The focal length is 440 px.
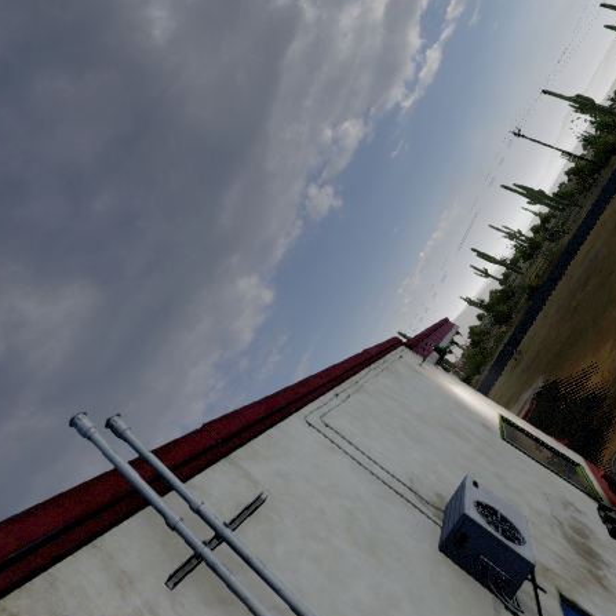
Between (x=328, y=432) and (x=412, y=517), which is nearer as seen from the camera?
(x=412, y=517)

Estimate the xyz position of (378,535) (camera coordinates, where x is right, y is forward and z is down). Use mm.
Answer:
(494, 3512, 1657)

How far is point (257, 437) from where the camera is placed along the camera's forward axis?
12.4 feet

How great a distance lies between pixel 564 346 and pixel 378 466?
18.8 m

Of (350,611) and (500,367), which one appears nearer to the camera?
(350,611)

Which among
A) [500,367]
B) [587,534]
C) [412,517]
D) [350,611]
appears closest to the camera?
[350,611]

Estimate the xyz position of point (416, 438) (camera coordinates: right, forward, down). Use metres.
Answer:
(1.29, 5.73, 1.57)

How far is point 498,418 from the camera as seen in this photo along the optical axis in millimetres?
8999

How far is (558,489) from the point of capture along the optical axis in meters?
6.90

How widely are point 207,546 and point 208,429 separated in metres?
0.93

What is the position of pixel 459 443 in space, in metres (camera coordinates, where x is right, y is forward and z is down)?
(2.03, 6.45, 1.80)

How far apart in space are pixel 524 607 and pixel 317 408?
2.25 metres

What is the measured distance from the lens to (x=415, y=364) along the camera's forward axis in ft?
31.4

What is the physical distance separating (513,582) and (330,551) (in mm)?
1447

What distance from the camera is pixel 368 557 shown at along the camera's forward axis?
10.6 feet

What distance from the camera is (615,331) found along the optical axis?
15277 millimetres

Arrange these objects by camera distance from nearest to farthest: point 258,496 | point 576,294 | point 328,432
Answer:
point 258,496 < point 328,432 < point 576,294

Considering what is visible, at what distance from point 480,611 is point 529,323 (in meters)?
30.4

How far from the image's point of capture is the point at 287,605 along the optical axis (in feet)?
8.22

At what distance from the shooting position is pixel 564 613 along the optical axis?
13.5ft

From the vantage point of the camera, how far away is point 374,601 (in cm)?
289

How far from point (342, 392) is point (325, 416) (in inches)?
37.7
